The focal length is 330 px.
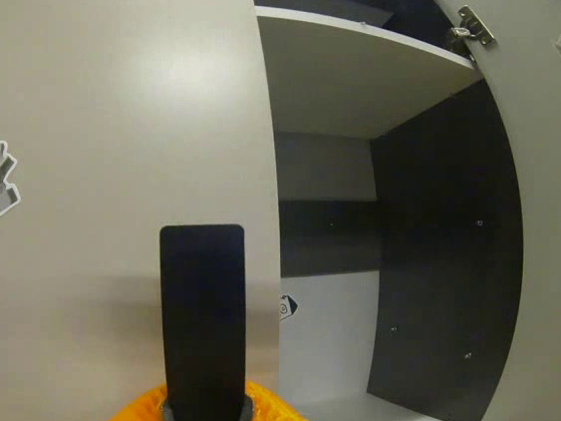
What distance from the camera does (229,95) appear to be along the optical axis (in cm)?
14.7

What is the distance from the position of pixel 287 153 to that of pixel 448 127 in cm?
23.3

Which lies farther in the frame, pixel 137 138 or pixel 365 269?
pixel 365 269

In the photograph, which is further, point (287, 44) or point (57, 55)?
point (287, 44)

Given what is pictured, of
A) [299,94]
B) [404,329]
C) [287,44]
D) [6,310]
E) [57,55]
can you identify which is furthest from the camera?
[404,329]

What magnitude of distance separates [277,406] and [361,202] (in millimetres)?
408

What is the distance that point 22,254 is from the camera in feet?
0.354

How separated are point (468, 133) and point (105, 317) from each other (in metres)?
0.354

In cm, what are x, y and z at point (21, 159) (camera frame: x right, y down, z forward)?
(-12.0, -3.2, 11.3)

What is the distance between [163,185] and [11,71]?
0.126m

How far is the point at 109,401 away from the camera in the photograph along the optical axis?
108mm

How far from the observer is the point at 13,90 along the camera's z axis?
115mm

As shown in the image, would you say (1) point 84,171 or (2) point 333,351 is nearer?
(1) point 84,171

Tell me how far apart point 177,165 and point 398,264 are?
1.233 ft

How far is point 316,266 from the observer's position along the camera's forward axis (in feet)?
1.485

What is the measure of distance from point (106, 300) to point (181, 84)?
0.400 feet

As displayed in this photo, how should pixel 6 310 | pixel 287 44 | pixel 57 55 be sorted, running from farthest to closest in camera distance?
pixel 287 44 → pixel 57 55 → pixel 6 310

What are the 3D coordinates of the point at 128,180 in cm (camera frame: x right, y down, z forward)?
(-6.6, -1.6, 12.8)

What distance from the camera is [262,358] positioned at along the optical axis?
0.131 metres

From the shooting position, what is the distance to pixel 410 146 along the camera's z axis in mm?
390

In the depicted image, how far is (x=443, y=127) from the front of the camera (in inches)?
12.63

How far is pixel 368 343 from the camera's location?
46.0 centimetres

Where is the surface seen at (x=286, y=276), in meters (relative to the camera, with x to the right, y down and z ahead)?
(0.010, 0.105, 0.442)
